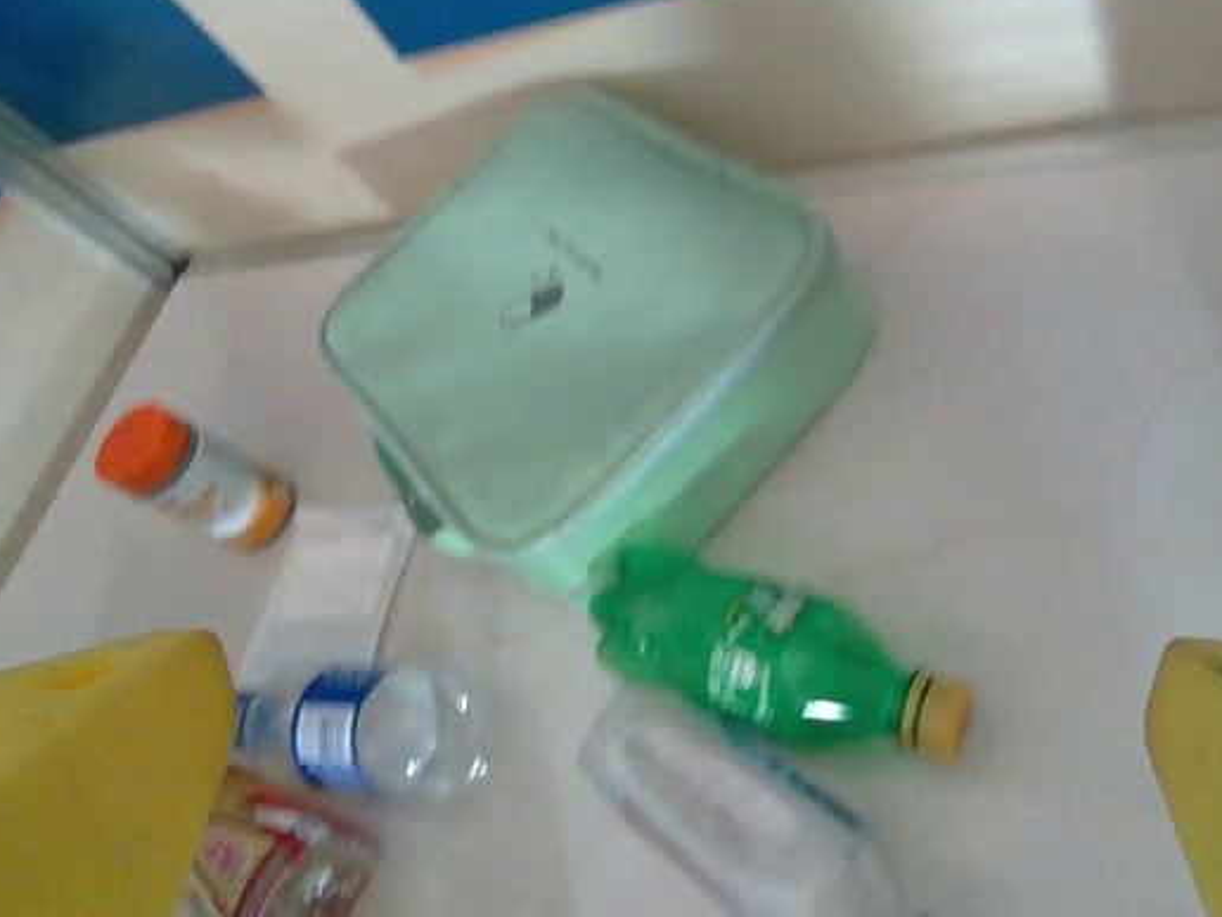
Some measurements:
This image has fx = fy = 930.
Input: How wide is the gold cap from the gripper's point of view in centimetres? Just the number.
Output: 2.3
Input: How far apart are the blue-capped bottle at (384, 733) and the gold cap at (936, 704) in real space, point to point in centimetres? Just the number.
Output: 24.4
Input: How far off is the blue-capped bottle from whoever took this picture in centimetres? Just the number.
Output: 41.8
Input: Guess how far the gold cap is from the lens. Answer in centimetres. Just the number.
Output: 34.2
